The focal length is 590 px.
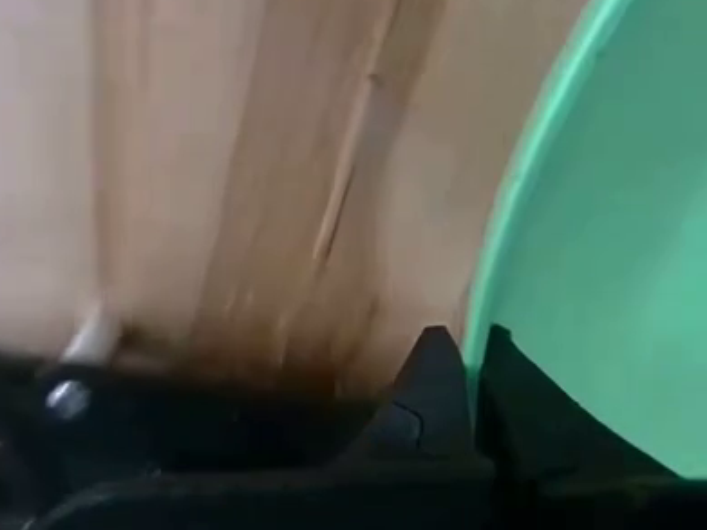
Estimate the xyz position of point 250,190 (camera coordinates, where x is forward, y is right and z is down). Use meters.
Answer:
(0.148, -0.025, -0.018)

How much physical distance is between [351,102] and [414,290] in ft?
0.191

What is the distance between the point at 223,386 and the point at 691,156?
144 mm

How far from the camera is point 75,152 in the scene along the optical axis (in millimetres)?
142

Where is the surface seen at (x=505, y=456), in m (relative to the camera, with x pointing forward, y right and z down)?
(0.070, 0.019, 0.023)

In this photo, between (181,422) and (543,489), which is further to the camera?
(181,422)

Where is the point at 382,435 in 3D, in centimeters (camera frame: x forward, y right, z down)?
(6.8, 0.3, 2.0)

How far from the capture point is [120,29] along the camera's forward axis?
12.5 cm

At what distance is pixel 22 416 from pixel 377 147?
0.120m

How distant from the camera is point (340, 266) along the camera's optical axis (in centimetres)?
16.2

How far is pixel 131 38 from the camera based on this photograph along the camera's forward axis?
12.6 cm

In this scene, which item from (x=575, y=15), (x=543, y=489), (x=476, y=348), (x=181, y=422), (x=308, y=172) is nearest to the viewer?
(x=543, y=489)

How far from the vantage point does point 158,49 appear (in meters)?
0.128

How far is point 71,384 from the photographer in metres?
0.166

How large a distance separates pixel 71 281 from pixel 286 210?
63mm

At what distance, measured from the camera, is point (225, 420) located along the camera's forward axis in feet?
0.578

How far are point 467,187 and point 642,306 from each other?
0.054m

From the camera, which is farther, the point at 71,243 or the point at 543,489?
the point at 71,243

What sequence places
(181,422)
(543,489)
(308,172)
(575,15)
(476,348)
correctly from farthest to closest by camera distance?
1. (181,422)
2. (308,172)
3. (575,15)
4. (476,348)
5. (543,489)

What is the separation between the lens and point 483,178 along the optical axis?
144mm

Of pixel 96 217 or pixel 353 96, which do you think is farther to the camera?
pixel 96 217

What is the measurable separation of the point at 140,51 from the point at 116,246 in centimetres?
5.3

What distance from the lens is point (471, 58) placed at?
0.415 ft
